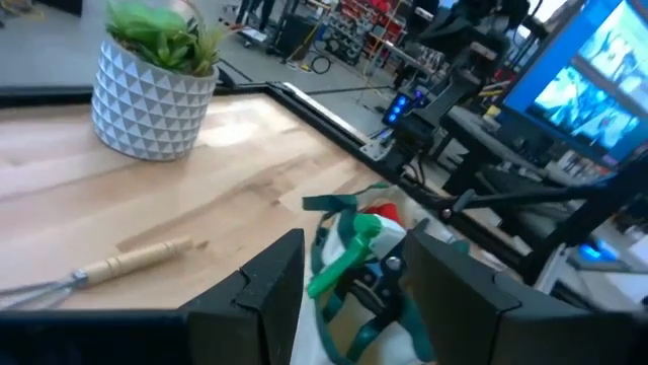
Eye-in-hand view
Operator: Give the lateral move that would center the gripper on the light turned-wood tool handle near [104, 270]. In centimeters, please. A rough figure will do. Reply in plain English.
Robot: The lateral move that lines the hand up with the light turned-wood tool handle is 19 centimeters to the left.
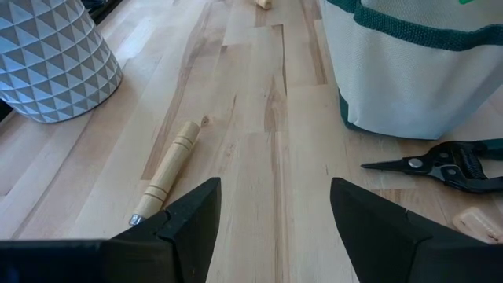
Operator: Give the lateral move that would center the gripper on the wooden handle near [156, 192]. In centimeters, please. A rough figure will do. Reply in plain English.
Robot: The lateral move that lines the hand up with the wooden handle near [156, 192] is 9 centimeters to the left.
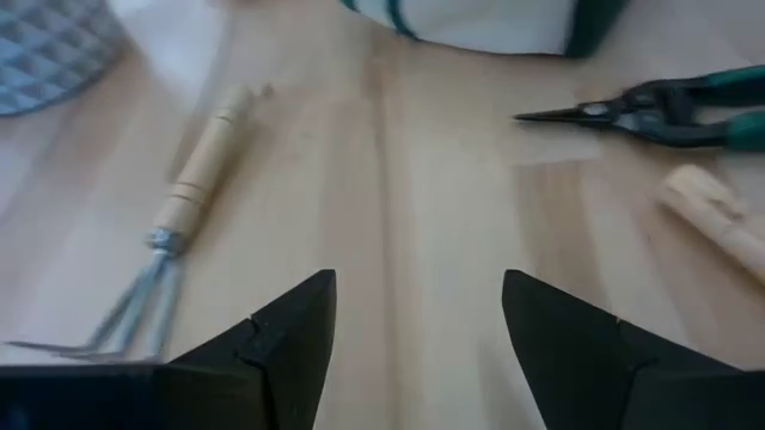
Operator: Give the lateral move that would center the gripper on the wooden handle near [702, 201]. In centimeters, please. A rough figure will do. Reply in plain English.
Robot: The lateral move that lines the hand up with the wooden handle near [702, 201] is 11 centimeters to the right.
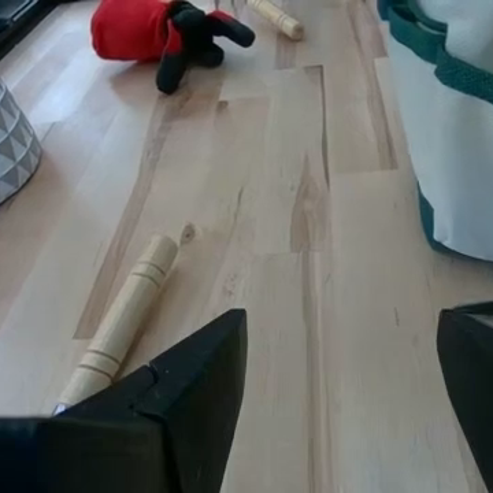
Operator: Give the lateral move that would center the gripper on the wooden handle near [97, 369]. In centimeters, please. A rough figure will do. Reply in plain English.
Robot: The lateral move that lines the hand up with the wooden handle near [97, 369] is 10 centimeters to the left.
